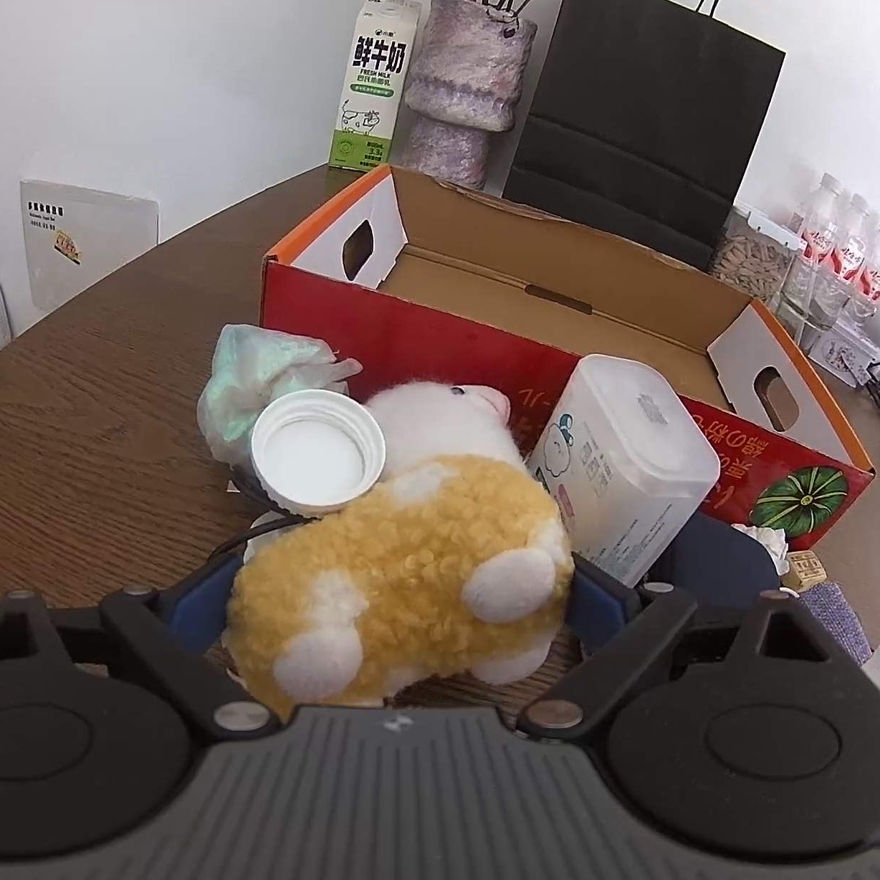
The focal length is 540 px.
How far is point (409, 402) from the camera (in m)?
0.187
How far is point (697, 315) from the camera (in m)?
0.401
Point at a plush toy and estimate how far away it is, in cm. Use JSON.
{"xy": [405, 580], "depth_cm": 12.1}
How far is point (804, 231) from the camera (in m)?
0.514
